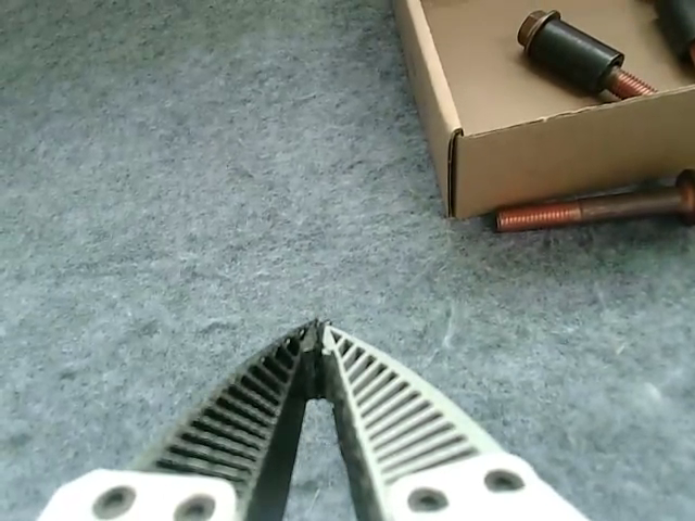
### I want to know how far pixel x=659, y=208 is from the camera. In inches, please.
about 6.9 in

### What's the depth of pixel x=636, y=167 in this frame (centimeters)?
about 17.9 cm

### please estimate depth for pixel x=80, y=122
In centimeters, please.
about 27.0 cm

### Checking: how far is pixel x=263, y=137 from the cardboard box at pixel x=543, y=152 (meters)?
about 0.132 m

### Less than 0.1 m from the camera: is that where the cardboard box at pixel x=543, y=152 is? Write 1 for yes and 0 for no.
0

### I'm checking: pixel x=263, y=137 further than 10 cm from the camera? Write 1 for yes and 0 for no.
1

